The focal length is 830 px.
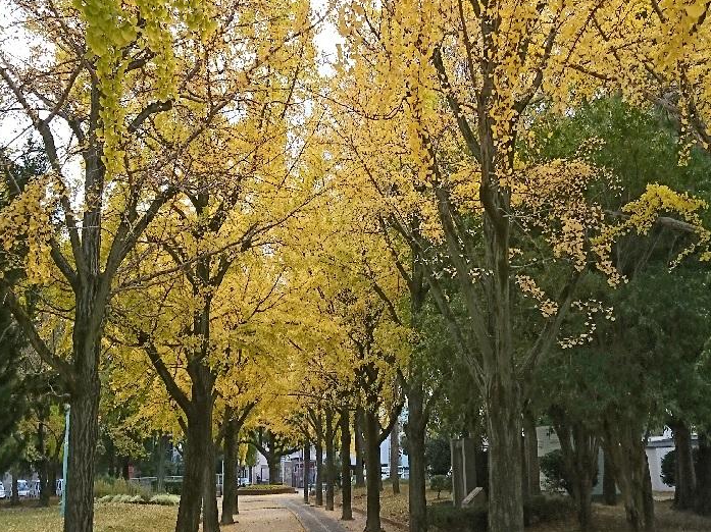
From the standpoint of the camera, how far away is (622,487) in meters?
15.6

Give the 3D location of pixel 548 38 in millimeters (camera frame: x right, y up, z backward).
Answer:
(1934, 2293, -8336)

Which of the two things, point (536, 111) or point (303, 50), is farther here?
point (536, 111)

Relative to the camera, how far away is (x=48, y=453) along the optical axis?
3947cm

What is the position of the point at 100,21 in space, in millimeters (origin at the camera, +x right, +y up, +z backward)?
(-1459, 1398, -4662)

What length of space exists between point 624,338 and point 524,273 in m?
1.88

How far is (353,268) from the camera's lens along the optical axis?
1838cm

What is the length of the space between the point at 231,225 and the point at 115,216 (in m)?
4.08

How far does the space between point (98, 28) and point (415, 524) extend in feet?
46.0

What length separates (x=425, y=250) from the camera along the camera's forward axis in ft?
47.2

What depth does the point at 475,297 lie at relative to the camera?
10.3 m

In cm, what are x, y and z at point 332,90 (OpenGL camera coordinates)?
(-32, 238, -1115)

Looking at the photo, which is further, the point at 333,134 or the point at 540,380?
the point at 540,380

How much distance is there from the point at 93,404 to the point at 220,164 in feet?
10.1

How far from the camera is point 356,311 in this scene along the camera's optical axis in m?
21.4

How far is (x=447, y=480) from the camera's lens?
4226cm

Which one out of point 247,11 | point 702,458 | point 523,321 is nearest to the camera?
point 247,11

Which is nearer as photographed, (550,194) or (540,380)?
(550,194)

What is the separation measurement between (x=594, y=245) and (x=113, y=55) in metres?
8.01

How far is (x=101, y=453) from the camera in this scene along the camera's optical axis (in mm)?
49129

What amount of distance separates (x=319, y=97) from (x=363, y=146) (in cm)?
89

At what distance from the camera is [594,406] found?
13596mm

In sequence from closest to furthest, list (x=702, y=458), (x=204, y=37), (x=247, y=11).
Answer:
1. (x=204, y=37)
2. (x=247, y=11)
3. (x=702, y=458)
